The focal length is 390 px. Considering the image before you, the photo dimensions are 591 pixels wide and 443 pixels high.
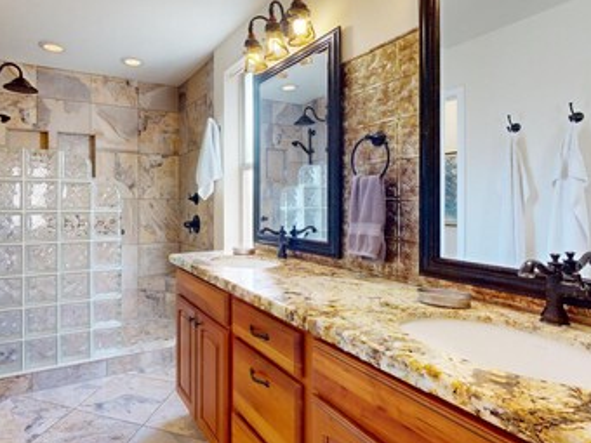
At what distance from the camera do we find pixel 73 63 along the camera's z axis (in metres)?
2.94

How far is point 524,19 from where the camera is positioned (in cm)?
123

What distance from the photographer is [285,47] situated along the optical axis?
75.9 inches

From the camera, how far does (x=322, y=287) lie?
1.42 metres

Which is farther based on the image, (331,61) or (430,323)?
(331,61)

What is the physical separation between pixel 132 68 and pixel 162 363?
2.49m

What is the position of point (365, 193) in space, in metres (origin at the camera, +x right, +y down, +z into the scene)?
(0.25, -0.11, 1.61)

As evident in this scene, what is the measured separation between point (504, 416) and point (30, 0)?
9.12 feet

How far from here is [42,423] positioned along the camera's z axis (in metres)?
1.93

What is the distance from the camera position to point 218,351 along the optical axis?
158 centimetres

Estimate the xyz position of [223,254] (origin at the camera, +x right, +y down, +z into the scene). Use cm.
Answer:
(-48, 21, 241)

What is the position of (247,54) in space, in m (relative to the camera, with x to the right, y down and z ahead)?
(-0.29, -0.92, 2.07)

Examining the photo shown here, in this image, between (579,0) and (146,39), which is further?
(146,39)

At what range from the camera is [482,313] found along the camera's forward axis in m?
1.18

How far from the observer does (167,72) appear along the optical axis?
3302 millimetres

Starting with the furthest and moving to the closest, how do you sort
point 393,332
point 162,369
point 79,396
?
point 162,369 → point 79,396 → point 393,332

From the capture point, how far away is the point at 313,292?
1.33 metres

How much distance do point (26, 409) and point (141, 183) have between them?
2111mm

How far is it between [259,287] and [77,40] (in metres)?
2.44

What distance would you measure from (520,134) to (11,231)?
8.44 feet

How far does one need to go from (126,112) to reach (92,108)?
1.01 ft

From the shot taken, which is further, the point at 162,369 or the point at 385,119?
the point at 162,369

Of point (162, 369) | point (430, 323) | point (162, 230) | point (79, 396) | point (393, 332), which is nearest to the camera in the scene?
point (393, 332)
